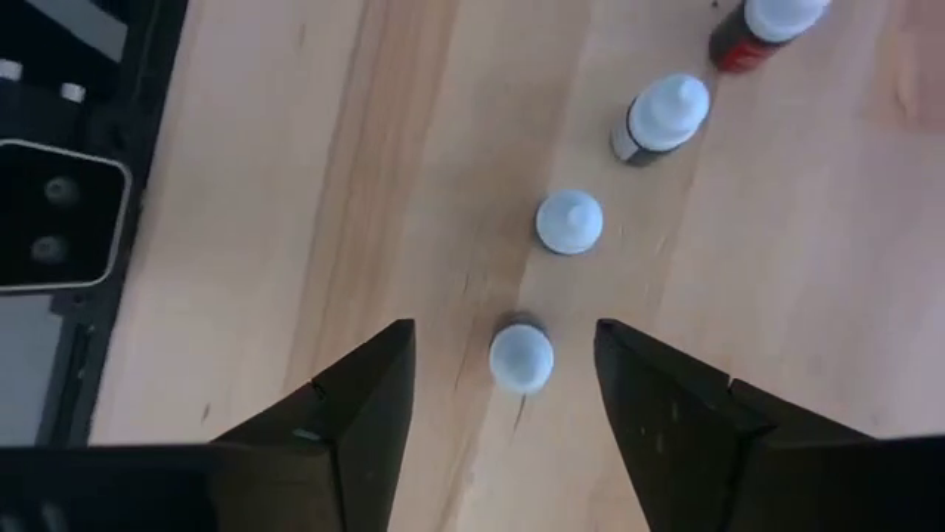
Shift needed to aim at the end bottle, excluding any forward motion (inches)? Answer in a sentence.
Slide 0.1 inches right and 0.4 inches down.
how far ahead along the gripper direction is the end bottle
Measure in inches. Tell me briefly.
The end bottle: 0.5 inches.
